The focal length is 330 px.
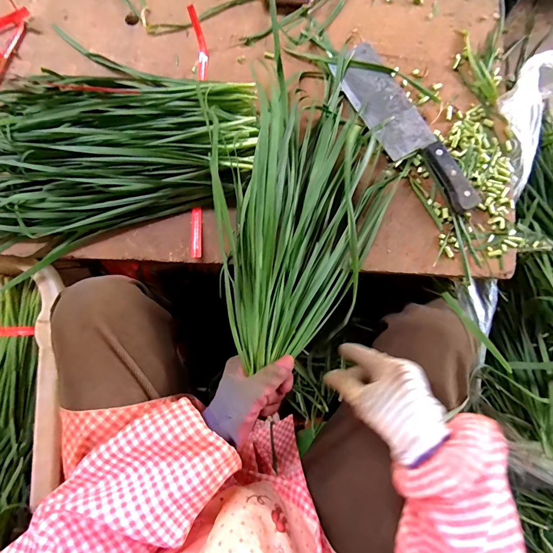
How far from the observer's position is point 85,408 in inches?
13.33

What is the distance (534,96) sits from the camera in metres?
0.44

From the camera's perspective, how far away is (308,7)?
1.556 ft

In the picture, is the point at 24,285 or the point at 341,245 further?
the point at 24,285

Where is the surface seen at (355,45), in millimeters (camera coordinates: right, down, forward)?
(110, -323, 460)

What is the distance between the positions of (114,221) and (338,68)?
36.3cm

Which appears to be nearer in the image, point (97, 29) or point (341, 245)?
point (341, 245)

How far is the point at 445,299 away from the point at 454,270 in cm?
4.3

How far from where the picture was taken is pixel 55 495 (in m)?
0.32

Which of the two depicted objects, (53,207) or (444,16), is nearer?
(53,207)

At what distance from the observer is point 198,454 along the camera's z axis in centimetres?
32.6

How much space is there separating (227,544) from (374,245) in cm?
35.6

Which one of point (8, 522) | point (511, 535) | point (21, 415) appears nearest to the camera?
point (511, 535)

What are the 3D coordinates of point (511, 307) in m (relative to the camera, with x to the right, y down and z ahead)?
(0.369, 0.049, 0.516)

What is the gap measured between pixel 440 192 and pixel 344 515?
16.46 inches

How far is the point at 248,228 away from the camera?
368 mm

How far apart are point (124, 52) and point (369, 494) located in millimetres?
663

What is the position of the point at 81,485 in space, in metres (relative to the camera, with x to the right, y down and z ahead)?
(-0.190, 0.204, 0.320)

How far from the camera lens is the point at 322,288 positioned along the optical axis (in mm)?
394

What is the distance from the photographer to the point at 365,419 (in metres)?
0.33

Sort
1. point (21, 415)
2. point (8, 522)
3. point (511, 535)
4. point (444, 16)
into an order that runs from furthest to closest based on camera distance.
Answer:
point (444, 16), point (21, 415), point (8, 522), point (511, 535)

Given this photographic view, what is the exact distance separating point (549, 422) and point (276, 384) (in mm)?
431

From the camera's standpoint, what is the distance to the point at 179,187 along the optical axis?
0.41 m
